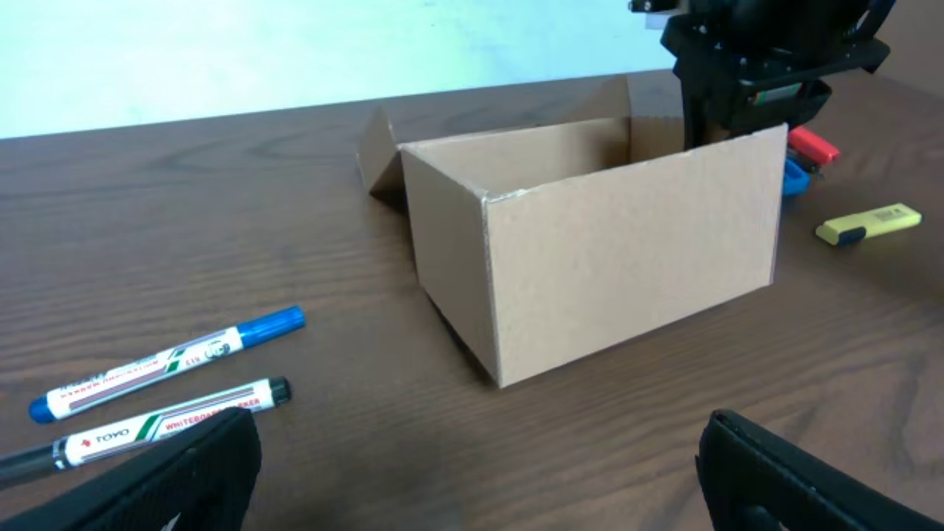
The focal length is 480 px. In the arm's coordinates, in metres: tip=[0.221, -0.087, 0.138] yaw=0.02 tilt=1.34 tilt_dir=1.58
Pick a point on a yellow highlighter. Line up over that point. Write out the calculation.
Yellow highlighter: pixel (844, 230)
Spot straight below the gripper: below the picture
Gap right in the picture: about 0.324 m
Gap up in the picture: about 0.283 m
Picture right, in the arm's axes = (cos(yaw), sin(yaw)) = (cos(0.02), sin(0.02)) = (1.000, 0.020)
Picture up, in the arm's axes = (-sin(yaw), cos(yaw)) = (-0.020, 1.000)
Move = gap right * picture right + gap up * picture up = 0.324 * (1.000, 0.020) + 0.283 * (-0.020, 1.000) = (0.318, 0.289) m
New position = tip + move = (0.221, -0.087) + (0.318, 0.289) = (0.539, 0.202) m
Distance to move = sqrt(0.318^2 + 0.289^2) = 0.430 m
Already lined up (within 0.02 m)? 0.430 >= 0.02, so no
